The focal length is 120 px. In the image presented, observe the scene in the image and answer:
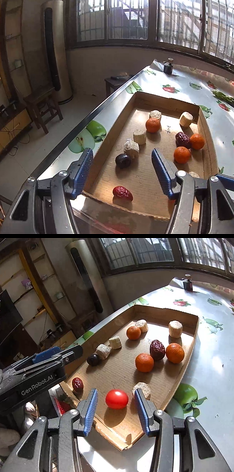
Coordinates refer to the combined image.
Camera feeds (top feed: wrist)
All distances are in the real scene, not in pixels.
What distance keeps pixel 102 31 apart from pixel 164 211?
6.385 ft

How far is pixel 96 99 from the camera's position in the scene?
190.6 cm

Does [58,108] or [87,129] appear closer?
[87,129]

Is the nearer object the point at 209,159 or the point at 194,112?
the point at 209,159

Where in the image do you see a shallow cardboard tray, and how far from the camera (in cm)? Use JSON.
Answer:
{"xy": [202, 124], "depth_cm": 24.6}

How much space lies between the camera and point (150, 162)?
197 millimetres

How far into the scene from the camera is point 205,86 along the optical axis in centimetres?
52.3

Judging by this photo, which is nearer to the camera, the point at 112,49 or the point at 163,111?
the point at 163,111

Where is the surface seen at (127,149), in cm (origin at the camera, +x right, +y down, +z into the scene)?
(1.7, 5.6, 19.7)

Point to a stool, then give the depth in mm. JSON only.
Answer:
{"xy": [39, 94], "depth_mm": 1155}

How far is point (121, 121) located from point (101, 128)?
48mm

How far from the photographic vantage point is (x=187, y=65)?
1084mm

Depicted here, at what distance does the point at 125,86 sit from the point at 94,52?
55.27 inches

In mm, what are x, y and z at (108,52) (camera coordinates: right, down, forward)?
(-119, -861, 1420)

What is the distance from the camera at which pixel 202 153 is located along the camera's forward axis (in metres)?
0.200

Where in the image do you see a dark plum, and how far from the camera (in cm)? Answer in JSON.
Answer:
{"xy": [122, 160], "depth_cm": 18.6}

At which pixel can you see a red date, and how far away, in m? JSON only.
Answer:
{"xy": [122, 192], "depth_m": 0.142}

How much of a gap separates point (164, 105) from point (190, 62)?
3.768ft

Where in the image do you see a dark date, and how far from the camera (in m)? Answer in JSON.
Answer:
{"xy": [182, 139], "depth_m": 0.209}

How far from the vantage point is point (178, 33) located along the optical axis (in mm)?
1027

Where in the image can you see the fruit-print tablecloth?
(225, 131)

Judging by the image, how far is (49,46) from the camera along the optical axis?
125.7 centimetres

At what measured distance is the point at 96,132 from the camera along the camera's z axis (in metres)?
0.248
